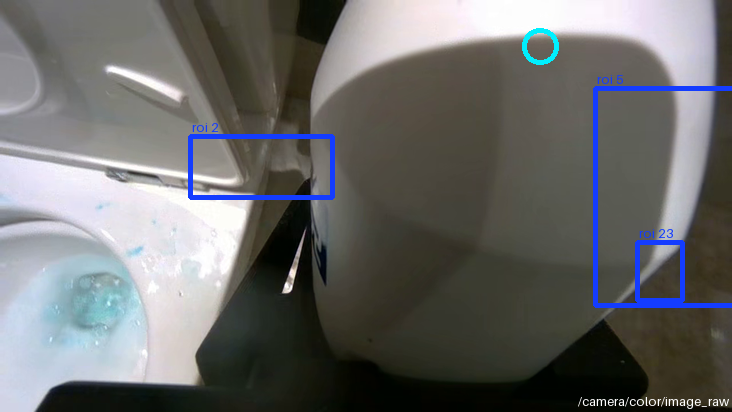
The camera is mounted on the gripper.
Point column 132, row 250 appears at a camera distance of 37.9 cm.
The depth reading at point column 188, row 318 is 37.7 cm.
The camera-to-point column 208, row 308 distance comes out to 38.3 cm.
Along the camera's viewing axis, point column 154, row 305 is 37.2 cm out.
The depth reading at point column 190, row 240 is 39.1 cm.
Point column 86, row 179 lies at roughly 38.2 cm from the camera.
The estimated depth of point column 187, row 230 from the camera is 39.2 cm.
